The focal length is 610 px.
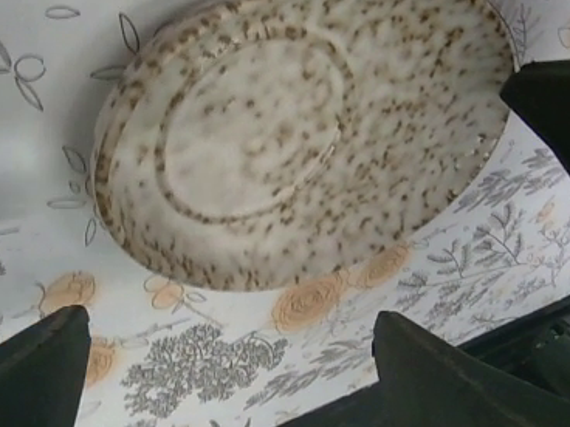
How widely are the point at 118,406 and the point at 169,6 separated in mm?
167

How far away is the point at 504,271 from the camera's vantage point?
376mm

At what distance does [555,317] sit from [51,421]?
44.8 cm

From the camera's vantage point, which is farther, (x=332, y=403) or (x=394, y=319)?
(x=332, y=403)

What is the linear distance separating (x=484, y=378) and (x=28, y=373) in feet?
0.259

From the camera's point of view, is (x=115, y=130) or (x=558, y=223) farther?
(x=558, y=223)

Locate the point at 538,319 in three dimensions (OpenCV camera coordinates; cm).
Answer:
(19.2, 8.1, 47.3)

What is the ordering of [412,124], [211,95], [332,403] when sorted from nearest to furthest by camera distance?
[211,95] → [412,124] → [332,403]

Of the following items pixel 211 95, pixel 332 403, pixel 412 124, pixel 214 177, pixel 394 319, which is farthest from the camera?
pixel 332 403

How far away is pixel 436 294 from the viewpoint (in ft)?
1.133

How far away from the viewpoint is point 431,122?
0.230 m

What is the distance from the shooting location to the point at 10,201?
157mm

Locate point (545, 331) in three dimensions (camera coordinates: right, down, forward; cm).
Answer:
(20.0, 9.1, 47.7)

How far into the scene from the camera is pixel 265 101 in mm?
180

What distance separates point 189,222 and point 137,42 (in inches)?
2.37

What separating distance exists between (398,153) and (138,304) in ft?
0.362

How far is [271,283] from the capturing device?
0.228 meters

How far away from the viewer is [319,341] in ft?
0.997

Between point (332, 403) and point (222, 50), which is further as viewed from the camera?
point (332, 403)

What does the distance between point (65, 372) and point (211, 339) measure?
124 mm

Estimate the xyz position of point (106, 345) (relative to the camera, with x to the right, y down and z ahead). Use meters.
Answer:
(-0.066, 0.048, 0.216)

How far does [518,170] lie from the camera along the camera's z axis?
0.998 feet

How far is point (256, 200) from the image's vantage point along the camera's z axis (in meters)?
0.205
